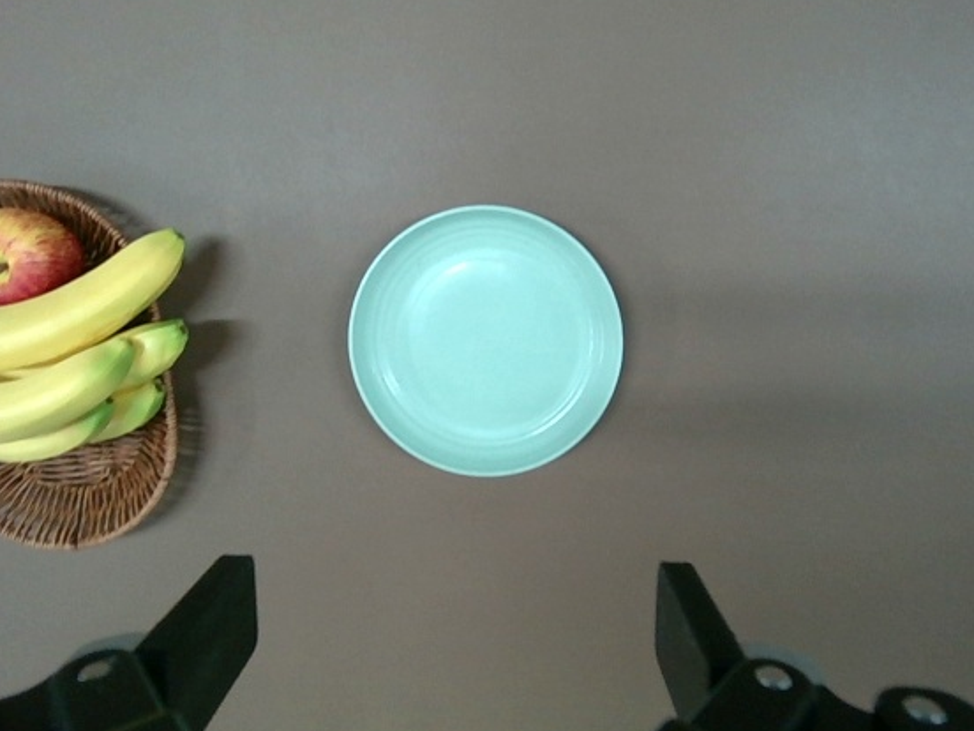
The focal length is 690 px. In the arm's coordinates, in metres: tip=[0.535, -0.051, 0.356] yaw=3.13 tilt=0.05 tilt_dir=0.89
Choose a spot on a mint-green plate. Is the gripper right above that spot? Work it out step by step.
Mint-green plate: pixel (487, 329)
Spot straight below the gripper: (502, 361)
Offset right in the image ≈ -0.011 m
Offset up in the image ≈ 0.025 m
Image right, in the arm's axes = (cos(yaw), sin(yaw)) = (cos(3.13), sin(3.13)) = (-1.000, 0.012)
Image up, in the arm's axes = (-sin(yaw), cos(yaw)) = (-0.012, -1.000)
Move = offset right × image right + offset up × image up = -0.011 × (-1.000, 0.012) + 0.025 × (-0.012, -1.000) = (0.011, -0.025) m
New position = tip + move = (0.535, -0.051) + (0.011, -0.025) = (0.546, -0.076) m
Length of the move = √(0.011² + (-0.025)²) = 0.027 m
Lined up (within 0.02 m)? 0.027 ≥ 0.02, so no
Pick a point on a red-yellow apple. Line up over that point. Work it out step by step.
Red-yellow apple: pixel (13, 253)
Spot straight below the gripper: (502, 361)
Offset right in the image ≈ -0.321 m
Offset up in the image ≈ 0.088 m
Image right, in the arm's axes = (cos(yaw), sin(yaw)) = (cos(3.13), sin(3.13)) = (-1.000, 0.012)
Image up, in the arm's axes = (-sin(yaw), cos(yaw)) = (-0.012, -1.000)
Move = offset right × image right + offset up × image up = -0.321 × (-1.000, 0.012) + 0.088 × (-0.012, -1.000) = (0.320, -0.092) m
New position = tip + move = (0.535, -0.051) + (0.320, -0.092) = (0.855, -0.143) m
Length of the move = √(0.320² + (-0.092)²) = 0.333 m
Lined up before the move (within 0.02 m)? 0.333 ≥ 0.02, so no
